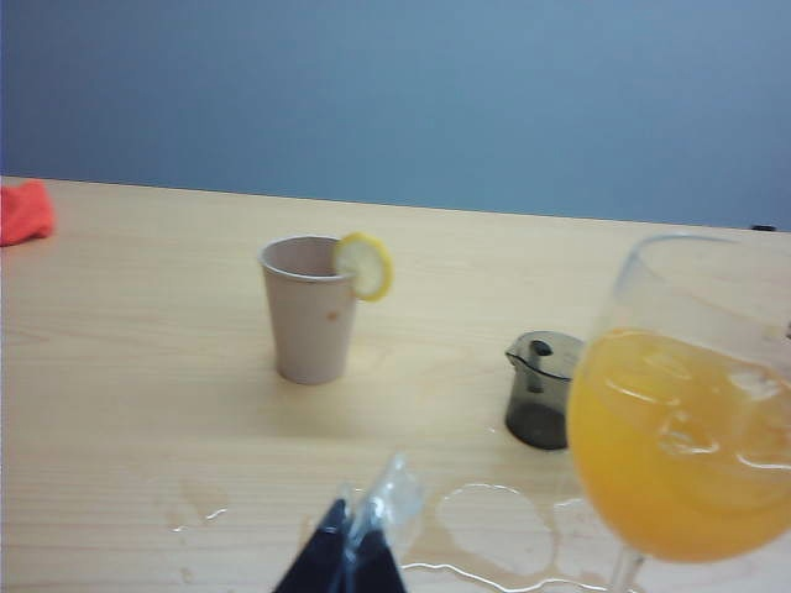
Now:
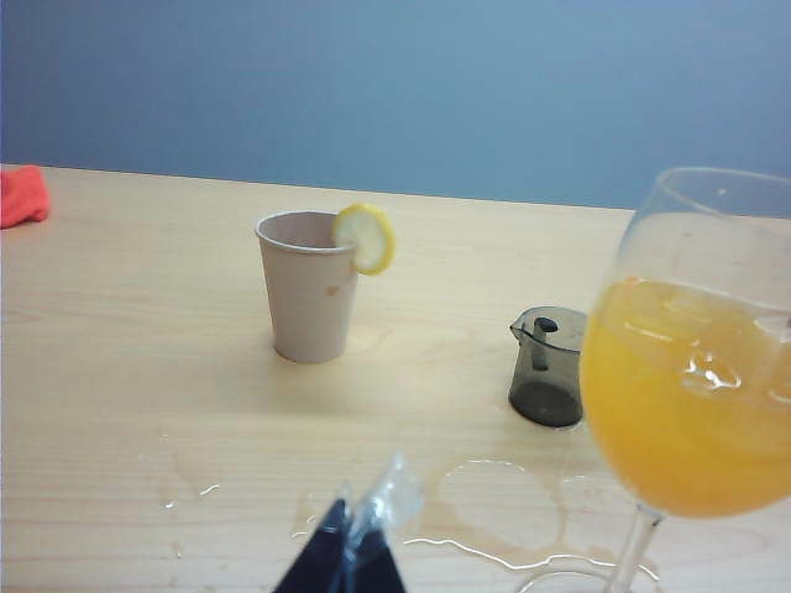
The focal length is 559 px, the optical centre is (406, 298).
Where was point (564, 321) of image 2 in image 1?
[558, 346]
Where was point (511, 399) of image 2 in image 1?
[507, 421]
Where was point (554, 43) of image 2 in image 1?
[551, 60]
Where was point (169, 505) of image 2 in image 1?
[178, 530]
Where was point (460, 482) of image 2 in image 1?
[457, 506]
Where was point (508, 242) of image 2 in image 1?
[505, 257]
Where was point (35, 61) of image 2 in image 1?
[38, 76]
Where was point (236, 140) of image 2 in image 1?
[238, 153]
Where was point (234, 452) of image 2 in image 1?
[238, 477]
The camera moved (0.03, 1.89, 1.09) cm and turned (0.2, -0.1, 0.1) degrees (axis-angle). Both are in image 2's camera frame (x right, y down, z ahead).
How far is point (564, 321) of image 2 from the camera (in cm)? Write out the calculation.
In image 1: (558, 346)
Lens distortion: small
With the camera's turn undone = (558, 346) rotated by (-0.2, 0.1, -0.1) degrees = (559, 348)
Disparity in y = 348 - 321 = 27 px
Pixels from centre = 348 - 298 = 50 px
Depth = (focal length * move down - pixels from centre * move ahead) / disparity = (559 * 1.89 - 50 * 1.09) / 27 = (1056.51 - 54.5) / 27 = 1002.01 / 27 = 37.1 cm
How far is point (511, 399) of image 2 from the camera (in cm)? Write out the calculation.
In image 1: (507, 421)
Lens distortion: small
With the camera's turn undone = (507, 421) rotated by (-0.2, 0.1, -0.1) degrees = (508, 423)
Disparity in y = 423 - 399 = 24 px
Pixels from centre = 423 - 298 = 125 px
Depth = (focal length * move down - pixels from centre * move ahead) / disparity = (559 * 1.89 - 125 * 1.09) / 24 = (1056.51 - 136.25) / 24 = 920.26 / 24 = 38.3 cm
